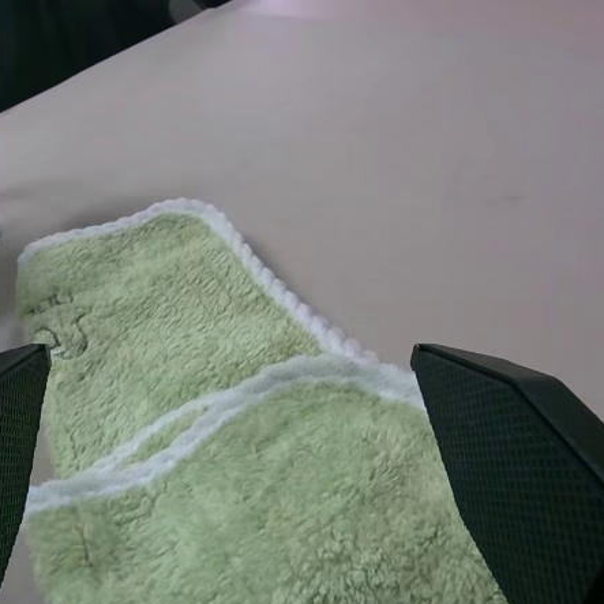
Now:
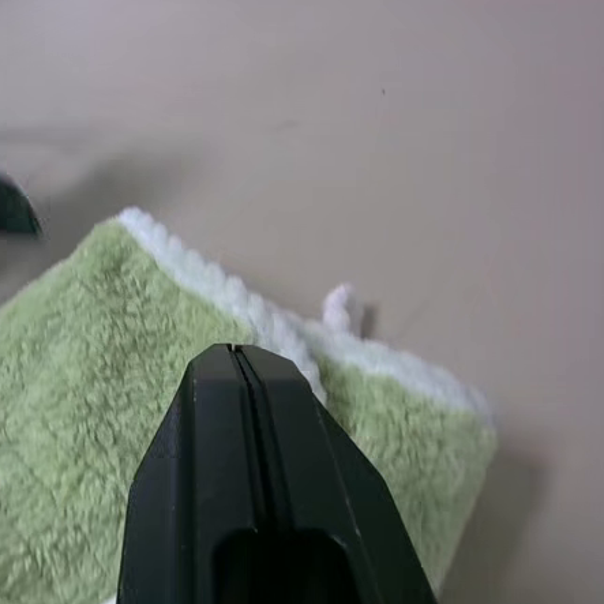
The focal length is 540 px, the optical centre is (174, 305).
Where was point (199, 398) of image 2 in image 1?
on the gripper
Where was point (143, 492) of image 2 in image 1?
on the gripper
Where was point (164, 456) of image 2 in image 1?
on the gripper
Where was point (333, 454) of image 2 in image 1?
on the gripper
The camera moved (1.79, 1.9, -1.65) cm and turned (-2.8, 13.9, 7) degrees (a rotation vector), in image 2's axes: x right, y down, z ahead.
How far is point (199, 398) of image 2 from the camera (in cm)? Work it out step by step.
Match in image 1: it moves with the camera, so can't triangulate
Depth ~ 7.2 cm
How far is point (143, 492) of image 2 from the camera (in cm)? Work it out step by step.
Match in image 1: it moves with the camera, so can't triangulate
Depth ~ 6.6 cm
